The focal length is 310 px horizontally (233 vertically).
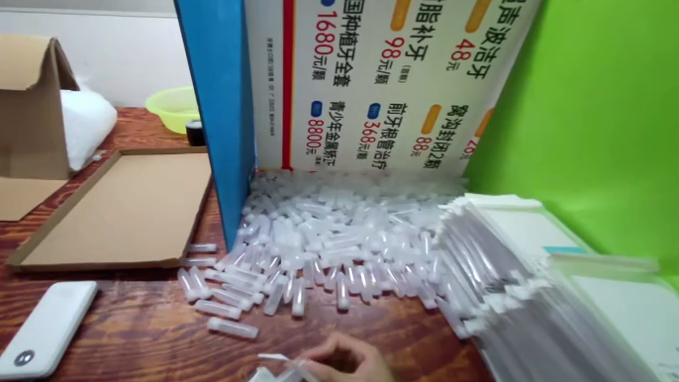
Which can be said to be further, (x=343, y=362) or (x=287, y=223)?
(x=287, y=223)

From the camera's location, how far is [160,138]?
0.913 meters

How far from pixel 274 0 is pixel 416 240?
24.61 inches

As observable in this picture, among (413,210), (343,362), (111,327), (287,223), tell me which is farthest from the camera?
(413,210)

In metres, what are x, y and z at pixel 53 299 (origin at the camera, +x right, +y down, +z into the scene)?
(-0.432, 0.218, 0.451)

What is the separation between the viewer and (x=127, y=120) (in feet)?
3.163

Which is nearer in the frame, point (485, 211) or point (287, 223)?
point (485, 211)

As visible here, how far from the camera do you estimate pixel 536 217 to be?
53.9 cm

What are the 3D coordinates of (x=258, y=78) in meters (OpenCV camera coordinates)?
(-0.163, -0.301, 0.572)

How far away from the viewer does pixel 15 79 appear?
514 millimetres

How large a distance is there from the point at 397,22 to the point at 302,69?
0.648 feet

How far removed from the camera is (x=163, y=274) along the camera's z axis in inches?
21.21

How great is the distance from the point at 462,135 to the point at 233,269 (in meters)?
0.615

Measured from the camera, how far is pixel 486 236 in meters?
0.526

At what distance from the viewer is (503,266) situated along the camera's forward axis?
0.493 m

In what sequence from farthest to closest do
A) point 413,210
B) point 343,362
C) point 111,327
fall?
1. point 413,210
2. point 111,327
3. point 343,362

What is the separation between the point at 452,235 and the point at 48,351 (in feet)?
2.079

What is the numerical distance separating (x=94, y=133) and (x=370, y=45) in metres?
0.779

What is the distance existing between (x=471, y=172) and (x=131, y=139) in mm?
977

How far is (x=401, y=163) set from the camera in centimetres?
81.6

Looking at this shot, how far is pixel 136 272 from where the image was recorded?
1.753ft

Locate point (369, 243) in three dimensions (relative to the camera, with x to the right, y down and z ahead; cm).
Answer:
(5.1, 12.5, 63.7)

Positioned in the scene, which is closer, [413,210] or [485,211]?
[485,211]
